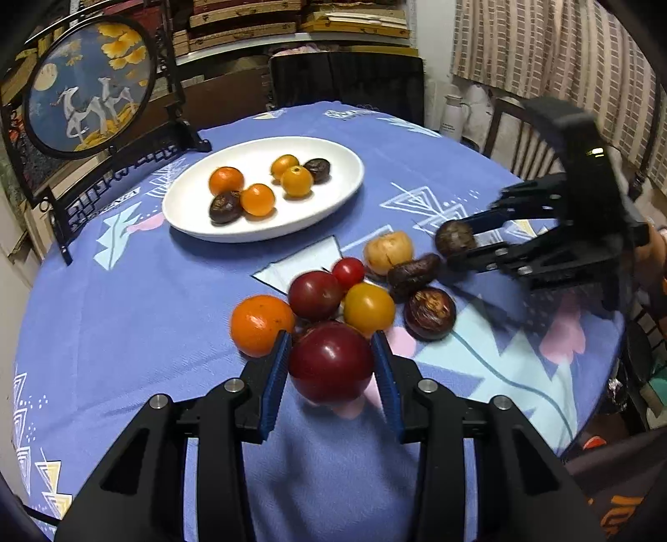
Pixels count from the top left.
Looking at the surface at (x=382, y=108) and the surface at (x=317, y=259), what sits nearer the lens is the surface at (x=317, y=259).
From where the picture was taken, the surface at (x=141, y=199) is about 36 cm away.
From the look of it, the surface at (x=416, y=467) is 11 cm from the camera.
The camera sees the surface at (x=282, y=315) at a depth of 16 cm.
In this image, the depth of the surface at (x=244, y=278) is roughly 22 cm.
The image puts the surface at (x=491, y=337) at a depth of 17 cm.
